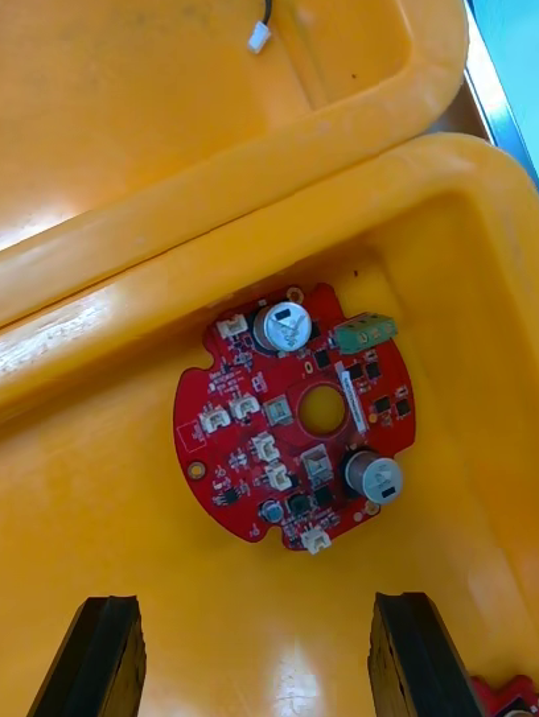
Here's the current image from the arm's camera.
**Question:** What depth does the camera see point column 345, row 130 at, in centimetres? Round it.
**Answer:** 13

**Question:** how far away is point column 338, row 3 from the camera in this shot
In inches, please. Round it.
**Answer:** 6

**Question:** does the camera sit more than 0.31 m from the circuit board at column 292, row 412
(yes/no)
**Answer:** no

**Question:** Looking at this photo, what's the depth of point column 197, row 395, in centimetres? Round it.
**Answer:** 17

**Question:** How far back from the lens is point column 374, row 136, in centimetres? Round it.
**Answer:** 13

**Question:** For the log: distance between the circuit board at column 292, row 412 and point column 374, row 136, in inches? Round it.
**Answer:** 4

